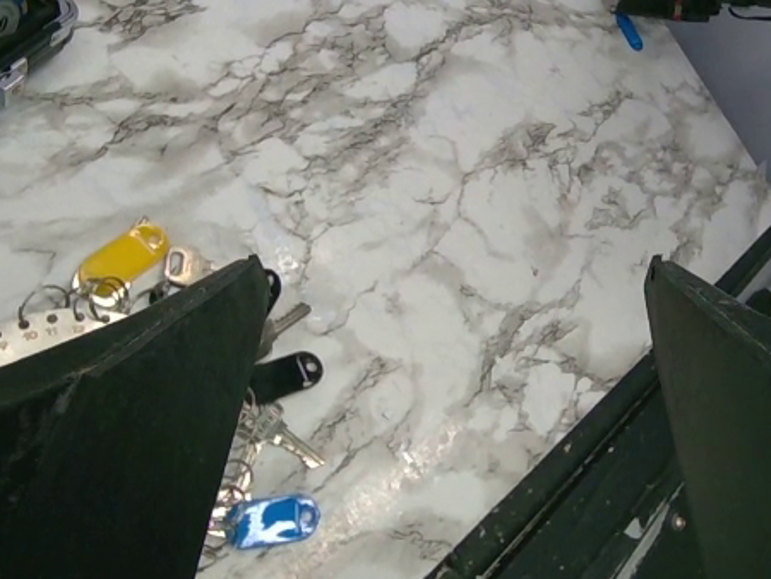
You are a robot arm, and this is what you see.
What gripper opening do I need for the yellow key seen at (119, 262) in mm? Use a full sentence.
To fit around the yellow key seen at (119, 262), the fingers should spread 23mm.

wondering how long the blue-capped key seen at (281, 519) is
(in mm) Use a full sentence.
In the real world, the longest dimension of the blue-capped key seen at (281, 519) is about 45mm.

How long is it, the yellow key seen at (119, 262) in mm? Use a full sentence.
Measured end to end, the yellow key seen at (119, 262) is approximately 44mm.

